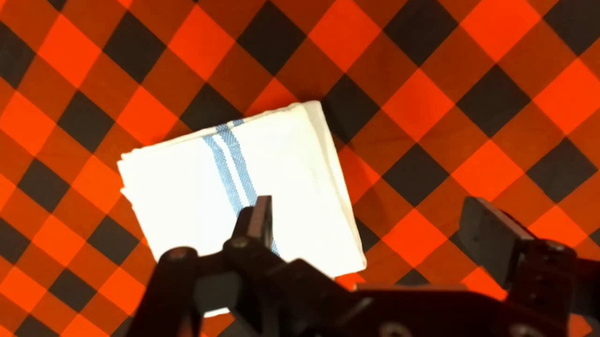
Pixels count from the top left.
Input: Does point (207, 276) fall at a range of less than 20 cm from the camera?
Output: Yep.
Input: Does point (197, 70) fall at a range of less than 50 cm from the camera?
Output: Yep.
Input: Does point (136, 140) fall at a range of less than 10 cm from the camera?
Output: Nope.
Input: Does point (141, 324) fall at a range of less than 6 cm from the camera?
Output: Nope.
